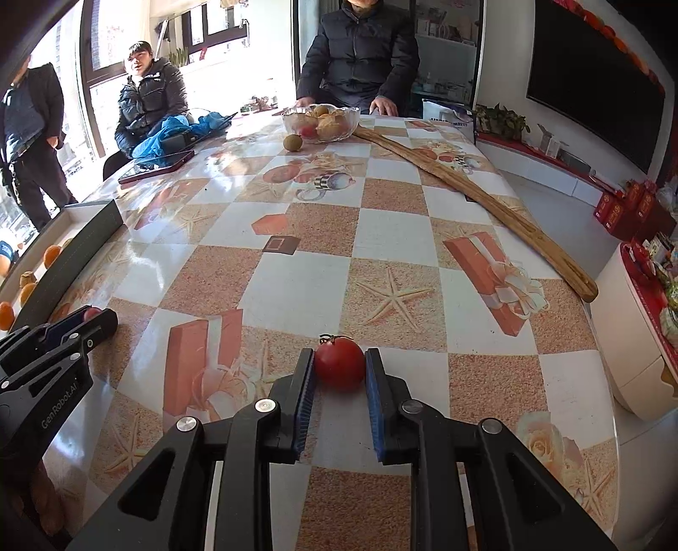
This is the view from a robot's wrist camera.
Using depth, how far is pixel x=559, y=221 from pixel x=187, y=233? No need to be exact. Between pixel x=559, y=221 and pixel x=187, y=233, the distance is 1942 millimeters.
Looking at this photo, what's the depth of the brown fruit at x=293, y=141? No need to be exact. The distance between the lens and the brown fruit at x=293, y=141 is 314 millimeters.
